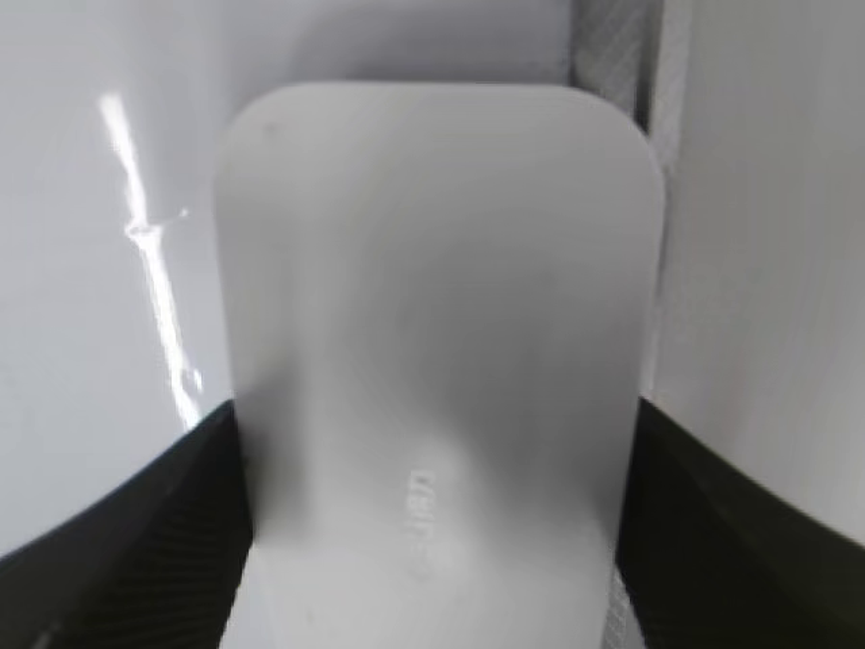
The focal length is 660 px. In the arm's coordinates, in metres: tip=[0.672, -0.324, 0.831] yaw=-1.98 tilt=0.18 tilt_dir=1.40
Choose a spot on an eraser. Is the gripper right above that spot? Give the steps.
Eraser: pixel (439, 352)
Going straight down, the gripper lands at: (429, 439)
Error right in the picture ≈ 0.003 m
Error up in the picture ≈ 0.025 m
Picture right, in the arm's axes = (cos(yaw), sin(yaw)) = (cos(-1.98), sin(-1.98)) = (-0.398, -0.917)
Picture up, in the arm's axes = (-sin(yaw), cos(yaw)) = (0.917, -0.398)
Move = error right · picture right + error up · picture up = 0.003 · (-0.398, -0.917) + 0.025 · (0.917, -0.398) = (0.022, -0.013) m
Goal = tip + move = (0.672, -0.324) + (0.022, -0.013) = (0.694, -0.337) m
Length of the move = √(0.022² + (-0.013)²) = 0.026 m
Lined up (within 0.02 m)? 0.026 ≥ 0.02, so no
